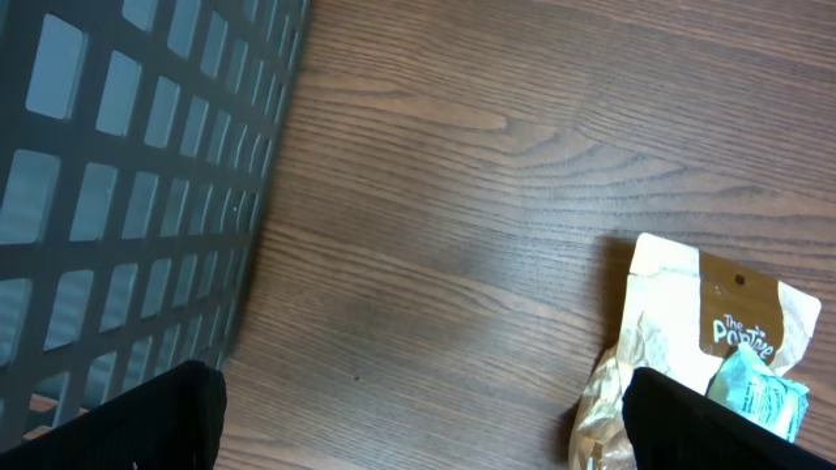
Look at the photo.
**Question:** How far past the fingertips, in the pointing direction, is the packet at x=707, y=306? Give it in millimeters.
**Answer:** To be level with the packet at x=707, y=306, the gripper must still advance 142 millimetres.

**Question:** Is the packet at x=707, y=306 to the gripper's left or to its right?
**Answer:** Compared with the jaws, the packet at x=707, y=306 is off to the right.

